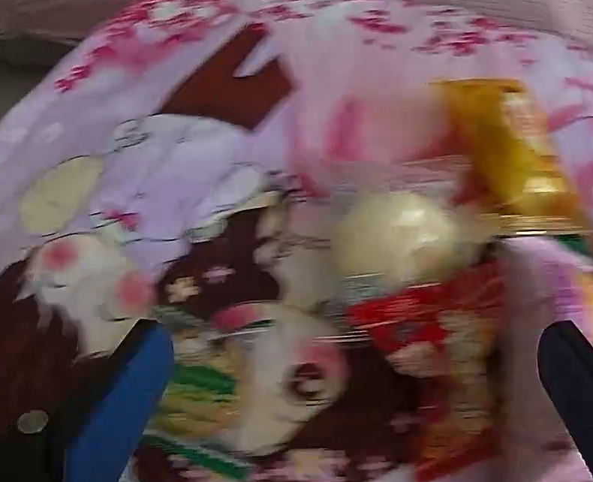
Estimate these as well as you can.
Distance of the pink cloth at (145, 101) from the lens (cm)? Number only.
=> 30.5
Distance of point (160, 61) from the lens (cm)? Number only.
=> 32.8
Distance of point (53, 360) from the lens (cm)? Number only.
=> 22.7
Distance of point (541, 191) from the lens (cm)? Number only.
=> 20.8
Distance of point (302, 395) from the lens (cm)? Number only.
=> 20.8
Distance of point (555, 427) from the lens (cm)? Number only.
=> 12.2
